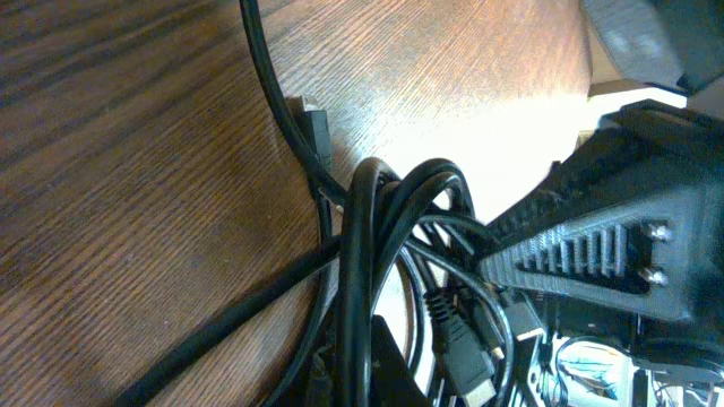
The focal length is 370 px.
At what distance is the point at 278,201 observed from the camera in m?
0.15

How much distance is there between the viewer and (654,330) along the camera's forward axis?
0.29 meters

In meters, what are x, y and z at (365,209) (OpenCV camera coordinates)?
(0.001, 0.001, 0.087)

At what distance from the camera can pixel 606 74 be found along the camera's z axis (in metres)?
0.68

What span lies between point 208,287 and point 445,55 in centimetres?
22.0

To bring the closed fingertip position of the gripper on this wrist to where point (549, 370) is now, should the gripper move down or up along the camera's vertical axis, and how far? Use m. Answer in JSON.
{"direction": "down", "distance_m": 0.122}

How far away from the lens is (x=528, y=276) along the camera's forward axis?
0.503ft

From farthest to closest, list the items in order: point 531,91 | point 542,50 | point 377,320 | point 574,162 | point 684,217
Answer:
1. point 542,50
2. point 531,91
3. point 574,162
4. point 684,217
5. point 377,320

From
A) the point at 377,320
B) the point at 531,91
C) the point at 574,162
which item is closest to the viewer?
the point at 377,320

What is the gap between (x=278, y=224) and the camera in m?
0.15

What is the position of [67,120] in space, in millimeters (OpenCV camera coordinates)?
(-82, -23, 101)

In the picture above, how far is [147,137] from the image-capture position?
0.380 feet

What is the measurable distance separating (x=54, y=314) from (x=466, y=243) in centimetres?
14.0

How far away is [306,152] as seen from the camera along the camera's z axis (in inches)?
6.10

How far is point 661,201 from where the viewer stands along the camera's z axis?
124 mm

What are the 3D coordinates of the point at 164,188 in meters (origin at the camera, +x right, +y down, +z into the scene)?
(-0.065, -0.005, 0.120)

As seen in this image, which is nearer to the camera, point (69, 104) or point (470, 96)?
point (69, 104)

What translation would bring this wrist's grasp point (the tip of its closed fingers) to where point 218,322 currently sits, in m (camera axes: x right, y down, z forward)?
(-0.051, 0.009, 0.037)

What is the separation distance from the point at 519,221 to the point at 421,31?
0.15 meters

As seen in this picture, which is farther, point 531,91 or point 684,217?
point 531,91

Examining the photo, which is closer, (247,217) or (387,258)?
(387,258)

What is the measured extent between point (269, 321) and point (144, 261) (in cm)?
5.5

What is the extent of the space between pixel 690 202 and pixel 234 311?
0.16 meters

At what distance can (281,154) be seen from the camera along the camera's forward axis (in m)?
0.15

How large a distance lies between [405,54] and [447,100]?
55 millimetres

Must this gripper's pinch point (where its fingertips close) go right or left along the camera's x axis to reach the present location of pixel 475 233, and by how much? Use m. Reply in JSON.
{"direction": "right", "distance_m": 0.048}

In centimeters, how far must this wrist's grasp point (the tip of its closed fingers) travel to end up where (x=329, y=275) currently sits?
7.6
